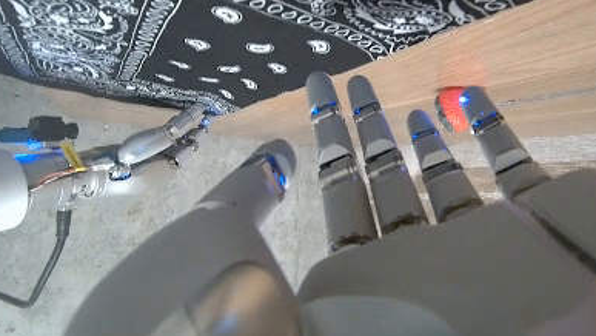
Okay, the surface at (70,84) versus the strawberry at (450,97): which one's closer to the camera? The strawberry at (450,97)
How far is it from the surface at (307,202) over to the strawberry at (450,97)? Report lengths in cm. 75.7 cm
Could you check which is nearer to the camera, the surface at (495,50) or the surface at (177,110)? The surface at (495,50)
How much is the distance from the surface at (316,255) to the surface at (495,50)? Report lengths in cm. 90.0 cm
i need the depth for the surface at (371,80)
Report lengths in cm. 33.0 cm
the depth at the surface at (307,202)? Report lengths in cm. 104.8 cm
